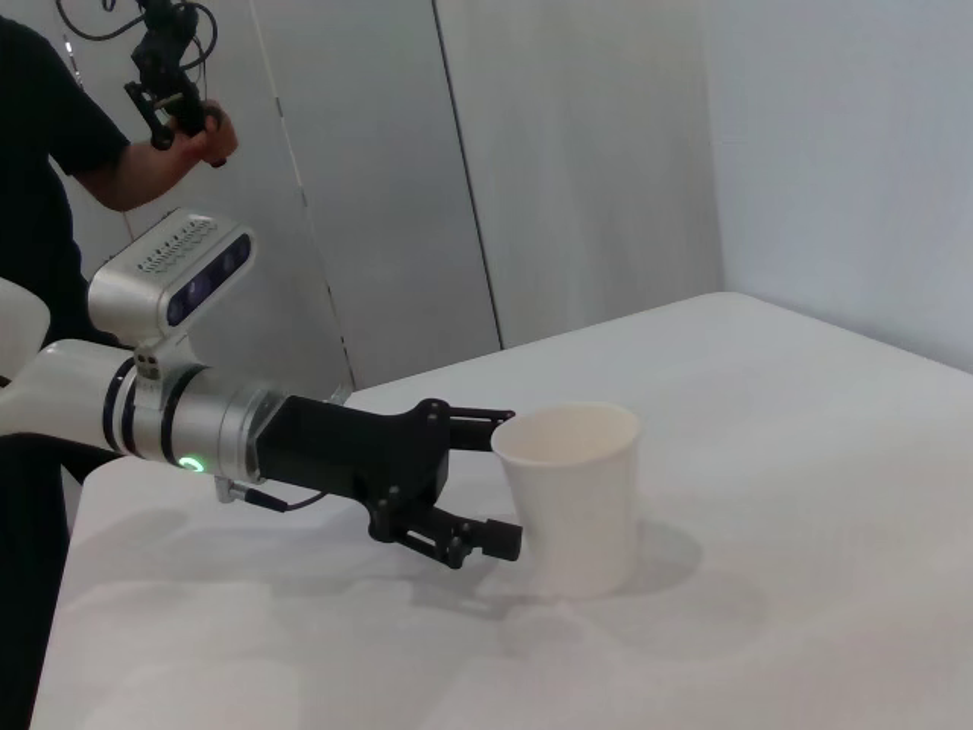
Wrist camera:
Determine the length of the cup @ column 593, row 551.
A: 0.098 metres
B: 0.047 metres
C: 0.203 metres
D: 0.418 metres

A

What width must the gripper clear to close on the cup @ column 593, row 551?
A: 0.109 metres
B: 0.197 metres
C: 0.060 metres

C

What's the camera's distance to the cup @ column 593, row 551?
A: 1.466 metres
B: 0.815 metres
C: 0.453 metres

C

